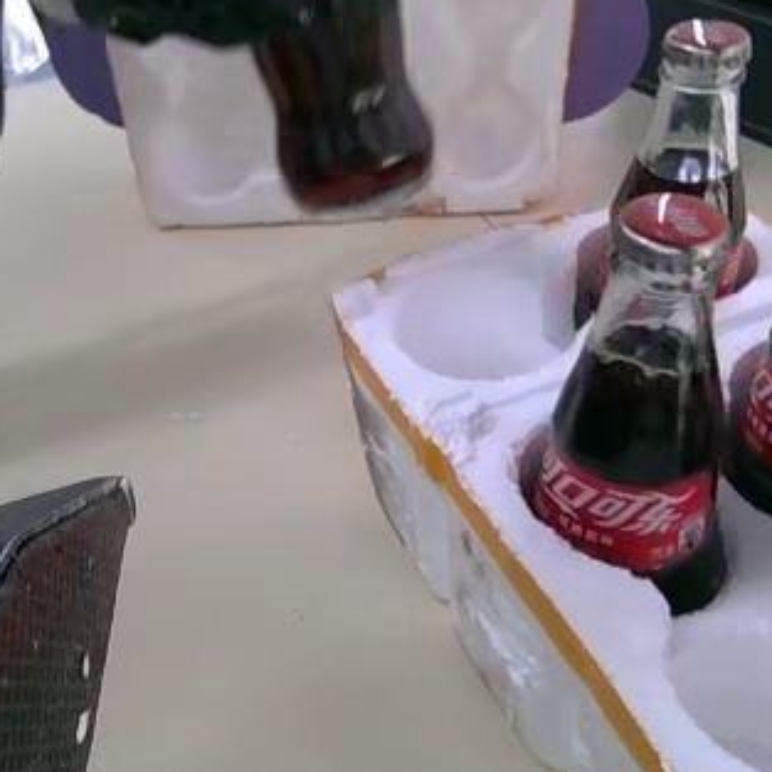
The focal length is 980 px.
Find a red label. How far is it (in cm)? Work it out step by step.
Location: (635, 526)
Endpoints: (536, 502), (712, 523)
Apparent size = sqrt((712 - 536)**2 + (523 - 502)**2) = 177 px
True size ~ 5.0 cm
Distance from the camera = focal length * true size / apparent size = 980 * 5.0 / 177 = 27.7 cm
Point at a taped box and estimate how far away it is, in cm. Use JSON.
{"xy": [620, 696], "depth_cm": 23.0}
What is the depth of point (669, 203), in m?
0.240
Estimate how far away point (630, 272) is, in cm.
24.1
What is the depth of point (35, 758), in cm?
7.3
